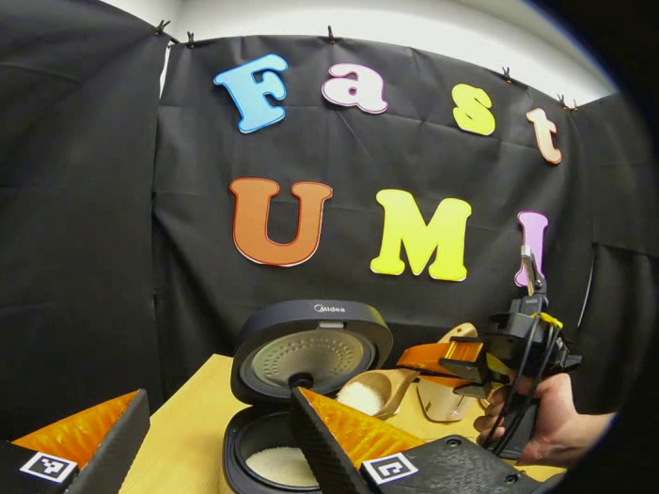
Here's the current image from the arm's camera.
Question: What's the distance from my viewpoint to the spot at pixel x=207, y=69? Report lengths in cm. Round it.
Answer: 84 cm

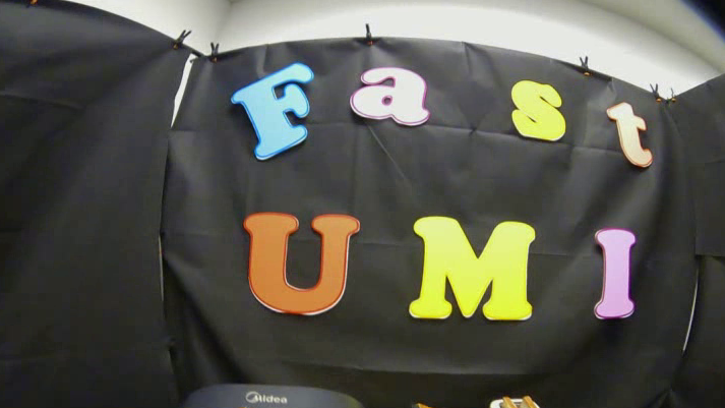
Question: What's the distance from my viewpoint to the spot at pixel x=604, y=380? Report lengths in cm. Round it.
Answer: 58 cm

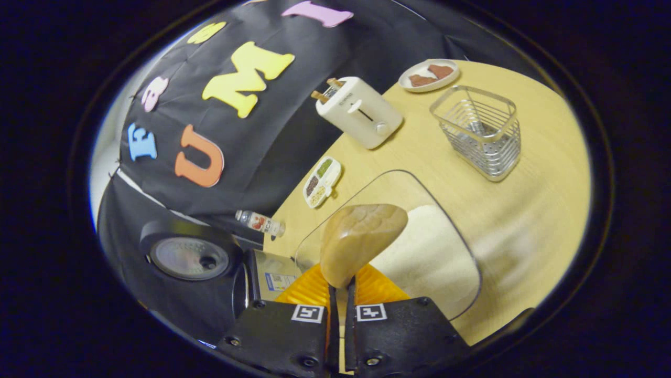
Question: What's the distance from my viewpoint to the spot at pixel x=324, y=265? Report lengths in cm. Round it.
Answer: 9 cm

